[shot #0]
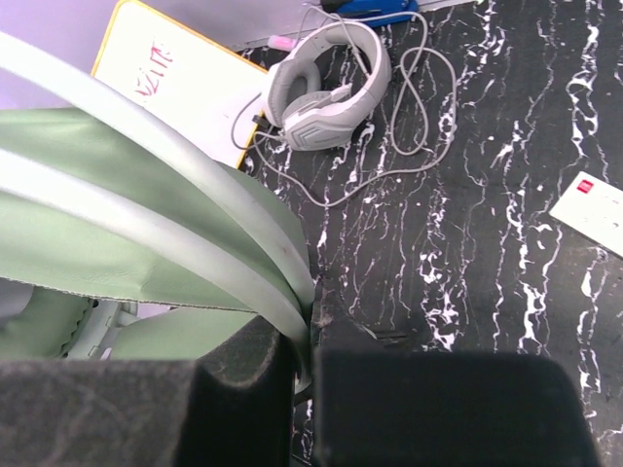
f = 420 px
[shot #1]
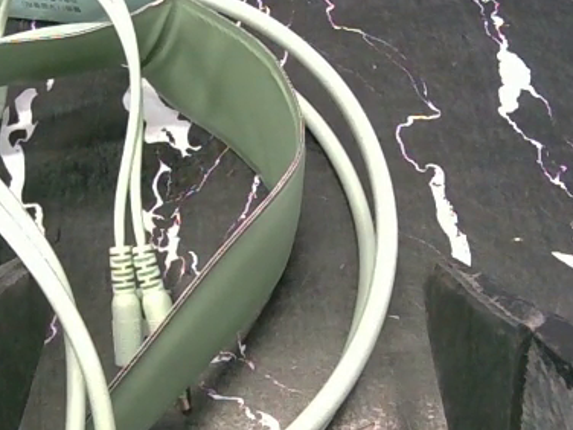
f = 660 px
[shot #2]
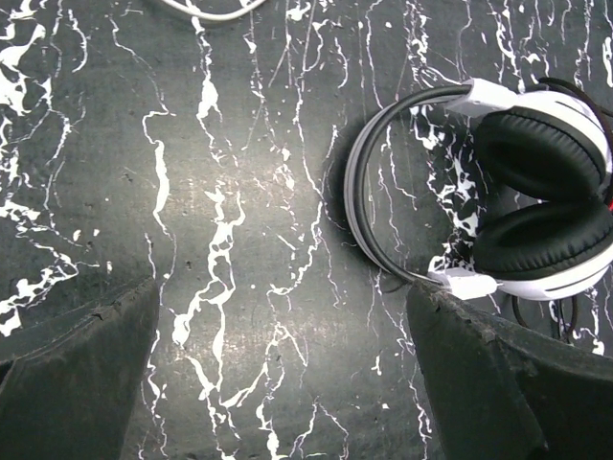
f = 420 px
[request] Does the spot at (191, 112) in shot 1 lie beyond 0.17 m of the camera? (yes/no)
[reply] Yes
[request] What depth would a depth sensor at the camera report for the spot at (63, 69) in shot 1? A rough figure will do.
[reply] The spot at (63, 69) in shot 1 has a depth from the camera of 0.21 m.
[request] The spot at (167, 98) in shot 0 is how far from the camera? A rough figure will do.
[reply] In camera coordinates, the spot at (167, 98) in shot 0 has a depth of 0.74 m.
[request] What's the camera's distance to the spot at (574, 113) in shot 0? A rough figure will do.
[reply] Looking through the camera, the spot at (574, 113) in shot 0 is about 0.47 m away.
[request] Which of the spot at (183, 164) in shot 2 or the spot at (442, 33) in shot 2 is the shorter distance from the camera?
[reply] In the depth comparison of the spot at (183, 164) in shot 2 and the spot at (442, 33) in shot 2, the closer one is the spot at (183, 164) in shot 2.
